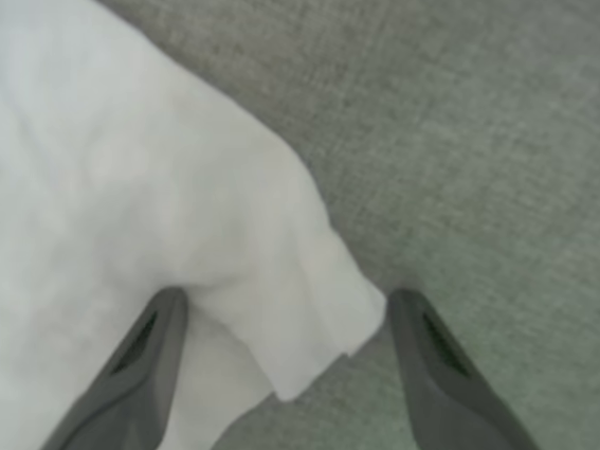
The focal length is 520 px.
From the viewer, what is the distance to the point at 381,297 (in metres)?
0.102

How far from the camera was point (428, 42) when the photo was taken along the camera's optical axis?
0.301 feet

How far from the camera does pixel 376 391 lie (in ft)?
0.358

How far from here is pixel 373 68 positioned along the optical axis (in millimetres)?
91

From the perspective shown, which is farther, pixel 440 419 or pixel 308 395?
pixel 308 395

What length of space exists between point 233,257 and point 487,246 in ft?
0.163

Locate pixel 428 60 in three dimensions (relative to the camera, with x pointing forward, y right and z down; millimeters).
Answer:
(92, 22, -28)

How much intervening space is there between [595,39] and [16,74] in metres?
0.103

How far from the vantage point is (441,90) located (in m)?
0.094

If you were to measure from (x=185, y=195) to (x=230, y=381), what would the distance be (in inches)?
1.65

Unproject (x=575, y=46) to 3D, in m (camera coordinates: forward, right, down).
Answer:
(0.095, 0.048, -0.031)

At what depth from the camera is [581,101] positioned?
0.098m

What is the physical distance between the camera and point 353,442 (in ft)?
0.371

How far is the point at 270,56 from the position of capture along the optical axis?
8.9 cm

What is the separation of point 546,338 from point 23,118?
0.114 m

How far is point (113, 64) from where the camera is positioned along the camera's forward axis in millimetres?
92

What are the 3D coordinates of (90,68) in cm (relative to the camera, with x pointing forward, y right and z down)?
(9.2, -3.7, -2.8)

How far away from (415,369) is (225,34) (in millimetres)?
64

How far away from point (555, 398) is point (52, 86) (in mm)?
124

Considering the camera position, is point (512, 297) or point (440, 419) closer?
point (440, 419)
